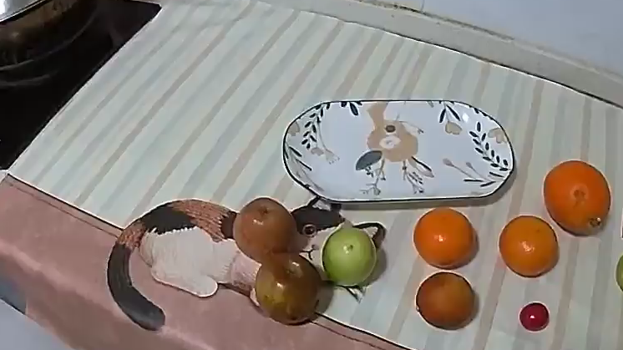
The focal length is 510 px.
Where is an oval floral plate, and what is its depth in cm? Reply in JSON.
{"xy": [349, 150], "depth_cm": 61.9}
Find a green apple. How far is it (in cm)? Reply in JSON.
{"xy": [349, 252], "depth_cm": 48.8}
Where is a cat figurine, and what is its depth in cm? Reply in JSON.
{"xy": [186, 245], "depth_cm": 55.0}
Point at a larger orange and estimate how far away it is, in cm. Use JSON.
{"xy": [576, 192], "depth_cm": 51.8}
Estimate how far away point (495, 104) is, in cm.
68.3
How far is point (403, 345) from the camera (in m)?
0.485
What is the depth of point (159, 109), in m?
0.676
